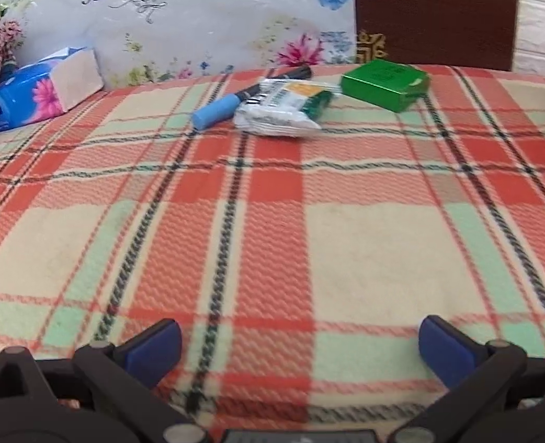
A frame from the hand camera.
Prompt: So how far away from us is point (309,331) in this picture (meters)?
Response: Roughly 0.148 m.

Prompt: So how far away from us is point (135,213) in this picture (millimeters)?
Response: 221 mm from the camera.

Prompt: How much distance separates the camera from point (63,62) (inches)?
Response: Roughly 14.6 in.

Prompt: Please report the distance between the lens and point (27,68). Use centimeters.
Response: Approximately 38.3 cm.

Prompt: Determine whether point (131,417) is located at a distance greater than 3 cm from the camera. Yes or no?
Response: yes

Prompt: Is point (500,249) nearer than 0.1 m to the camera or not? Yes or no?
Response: no

